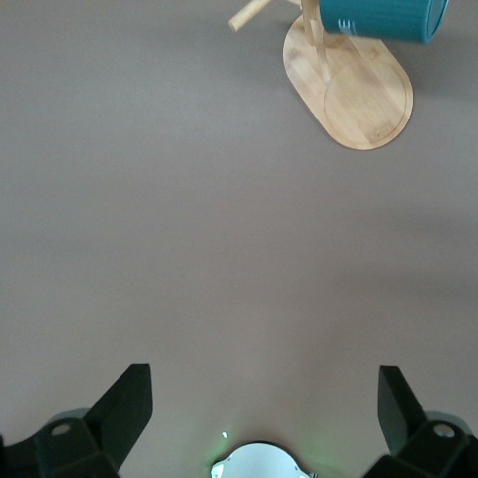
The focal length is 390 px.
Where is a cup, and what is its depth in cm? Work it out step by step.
Pixel: (385, 18)
Endpoints: (322, 22), (441, 22)
Span in the image = 441 − 322 = 119 px
Real span ≈ 10.7 cm
Depth = focal length × real span / span in the image = 390 × 10.7 / 119 = 35.1 cm
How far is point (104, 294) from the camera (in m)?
0.666
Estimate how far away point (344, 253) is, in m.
0.620
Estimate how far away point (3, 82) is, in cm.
59.7
